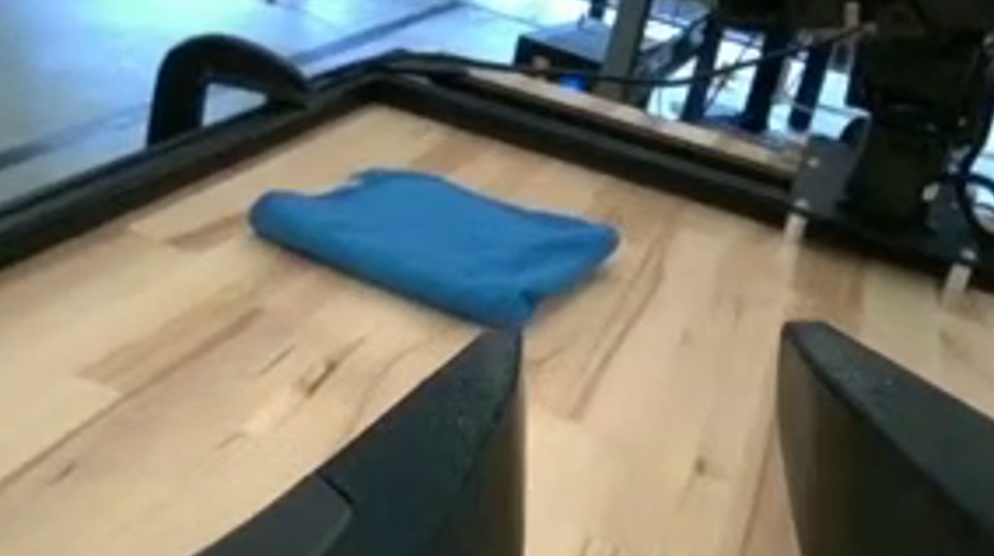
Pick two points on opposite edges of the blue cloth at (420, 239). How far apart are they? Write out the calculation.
Real span ≈ 16.2 cm
Opposite edges: (267, 196), (577, 284)
Span in the image = √((577 − 267)² + (284 − 196)²) = 322 px
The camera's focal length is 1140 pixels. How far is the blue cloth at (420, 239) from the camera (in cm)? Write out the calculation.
Distance = focal length × real span ÷ span in the image = 1140 × 16.2 ÷ 322 = 57.4 cm
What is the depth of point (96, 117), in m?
2.90
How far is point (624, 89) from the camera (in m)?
2.26
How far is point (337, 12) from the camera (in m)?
4.30
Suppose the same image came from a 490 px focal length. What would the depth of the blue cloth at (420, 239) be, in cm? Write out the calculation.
Distance = focal length × real span ÷ span in the image = 490 × 16.2 ÷ 322 = 24.7 cm
